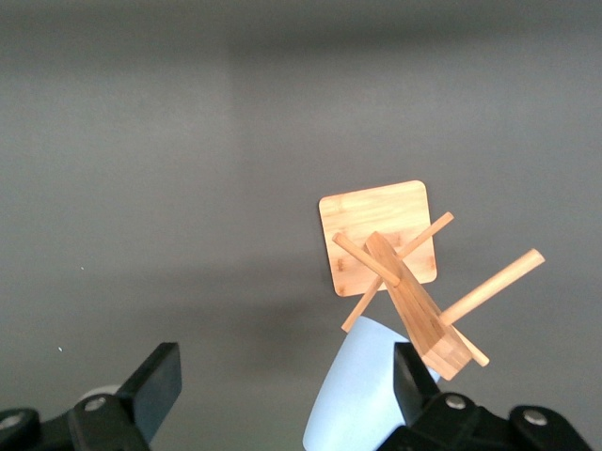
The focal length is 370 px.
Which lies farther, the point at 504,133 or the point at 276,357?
the point at 276,357

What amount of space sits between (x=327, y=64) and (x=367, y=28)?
74mm

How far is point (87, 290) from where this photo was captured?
0.607 meters

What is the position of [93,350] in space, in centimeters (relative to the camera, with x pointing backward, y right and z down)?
(-62.6, -36.5, 21.5)

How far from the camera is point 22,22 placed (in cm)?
53.5

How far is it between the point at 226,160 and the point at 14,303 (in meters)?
0.446

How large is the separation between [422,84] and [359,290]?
32.5 cm

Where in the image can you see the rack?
(395, 272)

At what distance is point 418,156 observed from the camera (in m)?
0.546

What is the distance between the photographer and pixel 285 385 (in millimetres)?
623

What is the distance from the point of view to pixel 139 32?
20.89 inches

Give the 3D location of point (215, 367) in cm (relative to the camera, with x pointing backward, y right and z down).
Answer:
(-62.2, -15.1, 24.2)

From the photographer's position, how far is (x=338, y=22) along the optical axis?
0.517m

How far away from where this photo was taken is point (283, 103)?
0.540m

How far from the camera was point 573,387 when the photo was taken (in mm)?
602

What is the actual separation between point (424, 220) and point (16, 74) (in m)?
0.658

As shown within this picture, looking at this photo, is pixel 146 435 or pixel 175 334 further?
pixel 175 334

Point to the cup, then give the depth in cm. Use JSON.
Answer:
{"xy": [362, 395], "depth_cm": 25.5}

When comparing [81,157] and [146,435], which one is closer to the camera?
[146,435]
